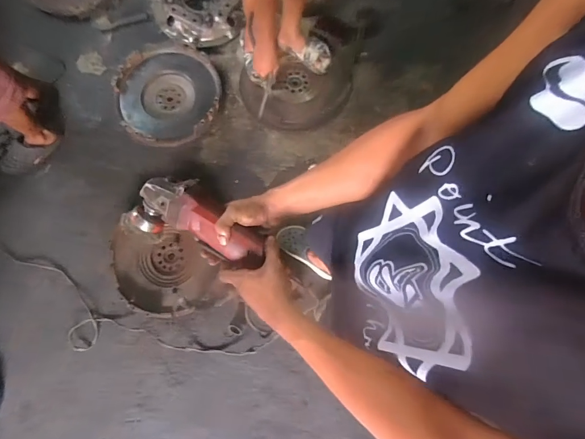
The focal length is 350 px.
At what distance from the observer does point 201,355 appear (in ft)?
4.567

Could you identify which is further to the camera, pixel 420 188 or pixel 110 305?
pixel 110 305

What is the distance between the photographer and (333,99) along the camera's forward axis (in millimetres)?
1718

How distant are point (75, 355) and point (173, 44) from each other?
1477 mm

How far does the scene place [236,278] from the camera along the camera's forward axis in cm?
52.1

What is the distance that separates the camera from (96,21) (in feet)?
5.557

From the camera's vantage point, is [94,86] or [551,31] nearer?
[551,31]

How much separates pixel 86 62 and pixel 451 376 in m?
1.955

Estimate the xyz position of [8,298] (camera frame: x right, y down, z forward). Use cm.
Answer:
(-125.2, 34.8, 144.8)

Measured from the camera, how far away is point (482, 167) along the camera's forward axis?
275mm

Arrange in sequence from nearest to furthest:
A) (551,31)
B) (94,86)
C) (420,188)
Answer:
(551,31) → (420,188) → (94,86)

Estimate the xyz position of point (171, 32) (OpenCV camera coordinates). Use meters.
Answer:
(-0.586, -0.906, 1.665)

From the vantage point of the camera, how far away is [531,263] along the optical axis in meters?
0.233

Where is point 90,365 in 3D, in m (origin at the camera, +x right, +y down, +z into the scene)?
(-0.839, 0.604, 1.390)

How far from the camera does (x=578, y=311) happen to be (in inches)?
8.17

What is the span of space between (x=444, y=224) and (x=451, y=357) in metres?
0.115

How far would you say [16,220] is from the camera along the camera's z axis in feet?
4.781

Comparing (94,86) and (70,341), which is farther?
(94,86)

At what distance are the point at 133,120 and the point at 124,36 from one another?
0.476m

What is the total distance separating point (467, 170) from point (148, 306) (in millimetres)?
1331

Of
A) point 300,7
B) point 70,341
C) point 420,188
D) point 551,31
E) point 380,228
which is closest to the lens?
point 551,31

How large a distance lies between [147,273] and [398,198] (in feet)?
4.104

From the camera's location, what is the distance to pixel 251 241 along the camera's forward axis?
551 millimetres
